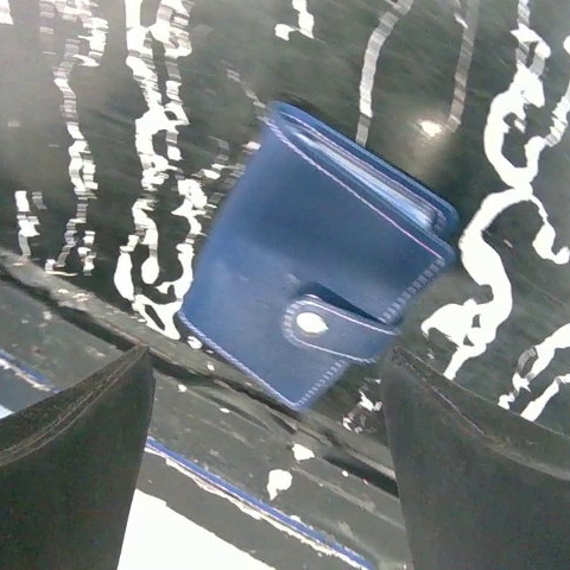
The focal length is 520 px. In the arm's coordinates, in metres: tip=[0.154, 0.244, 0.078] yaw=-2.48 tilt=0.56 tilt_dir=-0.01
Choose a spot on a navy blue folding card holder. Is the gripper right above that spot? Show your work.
Navy blue folding card holder: pixel (325, 249)
Going straight down, the gripper lands at: (329, 275)
Error right in the picture ≈ -0.002 m
Error up in the picture ≈ 0.010 m
Picture right, in the arm's axes = (cos(yaw), sin(yaw)) = (cos(-2.48), sin(-2.48)) = (-0.789, -0.614)
Picture up, in the arm's axes = (-sin(yaw), cos(yaw)) = (0.614, -0.789)
Move = error right × picture right + error up × picture up = -0.002 × (-0.789, -0.614) + 0.010 × (0.614, -0.789) = (0.008, -0.007) m
New position = tip + move = (0.154, 0.244) + (0.008, -0.007) = (0.162, 0.237) m
Distance to move = √(0.008² + (-0.007)²) = 0.011 m
Lined up (within 0.02 m)? 0.011 < 0.02, so yes
